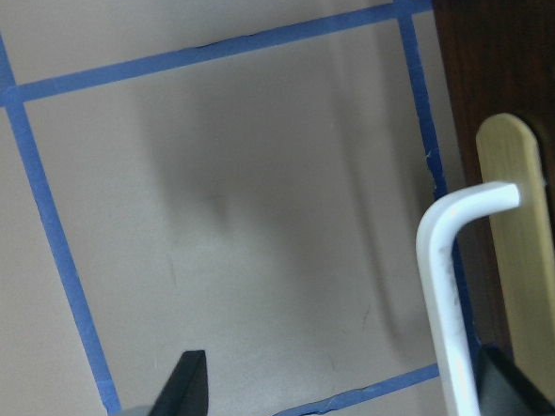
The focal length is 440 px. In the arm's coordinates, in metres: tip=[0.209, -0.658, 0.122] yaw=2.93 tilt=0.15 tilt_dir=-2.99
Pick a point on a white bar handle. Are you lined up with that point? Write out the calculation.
White bar handle: pixel (458, 208)
Spot straight below the gripper: (296, 279)
Gap right in the image ≈ 0.048 m
Gap up in the image ≈ 0.053 m
Image right, in the arm's axes = (cos(yaw), sin(yaw)) = (cos(2.93), sin(2.93)) = (-0.978, 0.210)
Image up, in the arm's axes = (-sin(yaw), cos(yaw)) = (-0.210, -0.978)
Move = gap right × image right + gap up × image up = 0.048 × (-0.978, 0.210) + 0.053 × (-0.210, -0.978) = (-0.058, -0.042) m
New position = tip + move = (0.209, -0.658) + (-0.058, -0.042) = (0.151, -0.700) m
Distance to move = √((-0.058)² + (-0.042)²) = 0.072 m
Lined up (within 0.02 m)? 0.072 ≥ 0.02, so no
